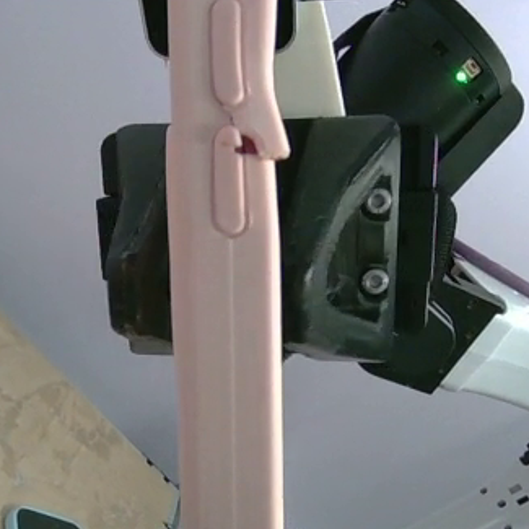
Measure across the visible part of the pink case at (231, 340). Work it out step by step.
True size ≈ 1.2 cm
Endpoints: (174, 340), (280, 340)
Size in the image = 280 - 174 = 106 px
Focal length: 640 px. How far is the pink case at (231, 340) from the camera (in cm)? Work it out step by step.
Depth = focal length · true size / size in the image = 640 · 1.2 / 106 = 7.2 cm
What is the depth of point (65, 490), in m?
0.584
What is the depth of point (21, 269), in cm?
73.8
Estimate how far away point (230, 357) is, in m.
0.072
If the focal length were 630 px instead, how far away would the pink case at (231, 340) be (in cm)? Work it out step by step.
Depth = focal length · true size / size in the image = 630 · 1.2 / 106 = 7.1 cm
